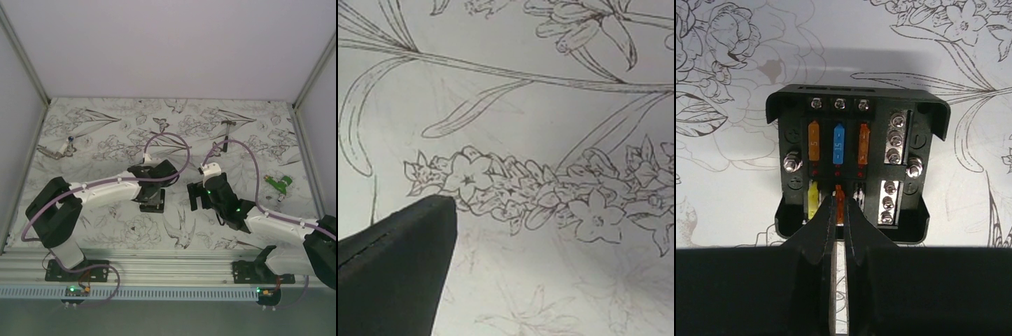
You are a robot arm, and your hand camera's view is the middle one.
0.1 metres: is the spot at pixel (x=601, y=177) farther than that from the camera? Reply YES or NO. YES
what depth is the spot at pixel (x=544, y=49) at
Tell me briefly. Looks like 0.206 metres.
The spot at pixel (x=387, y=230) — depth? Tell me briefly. Close to 0.120 metres.
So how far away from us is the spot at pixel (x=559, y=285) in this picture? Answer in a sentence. It's about 0.201 metres away.
